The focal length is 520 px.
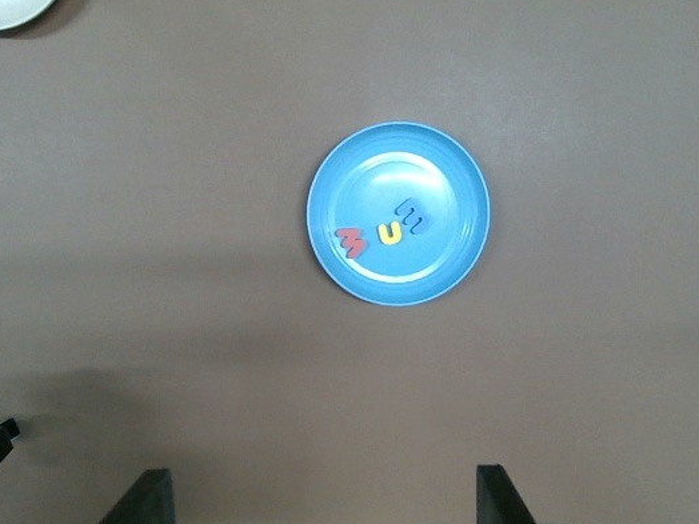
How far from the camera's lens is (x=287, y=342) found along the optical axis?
0.60 m

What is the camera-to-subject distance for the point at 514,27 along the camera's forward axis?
55.2 cm

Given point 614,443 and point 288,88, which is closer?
point 288,88

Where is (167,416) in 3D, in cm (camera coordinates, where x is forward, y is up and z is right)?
(61.9, -18.8, -22.1)

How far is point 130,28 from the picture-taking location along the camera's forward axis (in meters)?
0.56

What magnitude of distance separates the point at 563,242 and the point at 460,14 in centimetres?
27.2

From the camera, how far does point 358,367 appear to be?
23.95 inches

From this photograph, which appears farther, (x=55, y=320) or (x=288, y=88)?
(x=55, y=320)

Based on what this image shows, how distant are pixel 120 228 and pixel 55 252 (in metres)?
0.08

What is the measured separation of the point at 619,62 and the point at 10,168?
675 mm

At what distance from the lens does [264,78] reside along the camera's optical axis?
1.841 ft

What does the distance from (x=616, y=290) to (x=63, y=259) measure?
0.64 meters

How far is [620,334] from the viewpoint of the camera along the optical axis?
23.62 inches

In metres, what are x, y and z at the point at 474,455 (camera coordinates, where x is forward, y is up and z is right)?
(0.625, -0.240, 0.154)

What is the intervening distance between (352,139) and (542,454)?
1.454 ft

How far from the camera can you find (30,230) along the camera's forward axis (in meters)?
0.59

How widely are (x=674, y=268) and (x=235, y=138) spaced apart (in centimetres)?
52.2

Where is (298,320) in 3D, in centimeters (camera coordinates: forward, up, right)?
(60.0, -6.9, -6.0)

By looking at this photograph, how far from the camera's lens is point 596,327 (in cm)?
59.9

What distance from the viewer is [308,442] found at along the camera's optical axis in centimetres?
62.3
